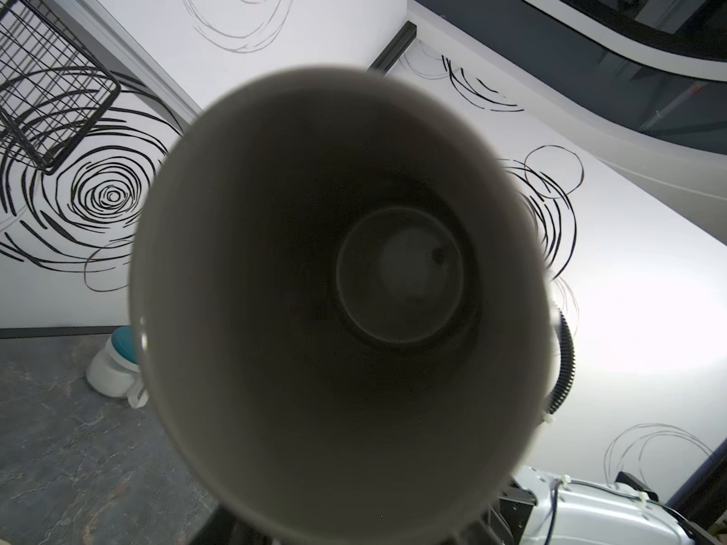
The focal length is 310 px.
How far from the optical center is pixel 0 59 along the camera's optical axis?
0.290m

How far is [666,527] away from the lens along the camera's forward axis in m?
0.292

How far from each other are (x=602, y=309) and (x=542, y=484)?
0.506 metres

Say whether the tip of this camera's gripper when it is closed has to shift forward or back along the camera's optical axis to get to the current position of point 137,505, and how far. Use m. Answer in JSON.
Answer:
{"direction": "forward", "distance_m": 0.286}

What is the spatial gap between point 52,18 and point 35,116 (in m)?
0.114

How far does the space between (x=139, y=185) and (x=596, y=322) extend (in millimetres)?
895

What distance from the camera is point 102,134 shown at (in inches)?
15.86

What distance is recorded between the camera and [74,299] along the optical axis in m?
0.510

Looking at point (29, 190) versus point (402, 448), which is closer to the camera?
point (402, 448)

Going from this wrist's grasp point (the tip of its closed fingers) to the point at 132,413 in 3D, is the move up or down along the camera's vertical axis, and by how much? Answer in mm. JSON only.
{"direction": "down", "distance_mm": 164}

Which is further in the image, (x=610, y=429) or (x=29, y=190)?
(x=610, y=429)

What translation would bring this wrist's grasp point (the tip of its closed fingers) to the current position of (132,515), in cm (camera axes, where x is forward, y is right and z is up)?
(27.3, -28.9, -23.8)

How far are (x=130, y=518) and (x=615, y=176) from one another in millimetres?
1012

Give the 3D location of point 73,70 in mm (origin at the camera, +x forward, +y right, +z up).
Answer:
(333, -334, 218)

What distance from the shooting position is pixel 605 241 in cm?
67.2

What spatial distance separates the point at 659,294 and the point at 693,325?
0.075 m

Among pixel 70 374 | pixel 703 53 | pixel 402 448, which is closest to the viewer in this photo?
pixel 402 448

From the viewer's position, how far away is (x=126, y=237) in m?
0.527

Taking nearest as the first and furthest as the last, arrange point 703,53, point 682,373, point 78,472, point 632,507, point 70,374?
point 632,507, point 78,472, point 70,374, point 682,373, point 703,53

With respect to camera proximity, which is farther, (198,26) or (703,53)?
(703,53)

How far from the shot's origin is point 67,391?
419 millimetres

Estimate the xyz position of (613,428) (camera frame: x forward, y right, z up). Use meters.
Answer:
(0.624, 0.487, -0.286)

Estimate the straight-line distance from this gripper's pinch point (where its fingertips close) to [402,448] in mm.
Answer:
25

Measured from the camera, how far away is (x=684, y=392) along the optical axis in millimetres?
617

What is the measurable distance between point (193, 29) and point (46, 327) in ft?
1.694

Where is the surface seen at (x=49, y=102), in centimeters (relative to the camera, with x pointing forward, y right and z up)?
(33.8, -37.0, 18.7)

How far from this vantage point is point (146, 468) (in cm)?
42.3
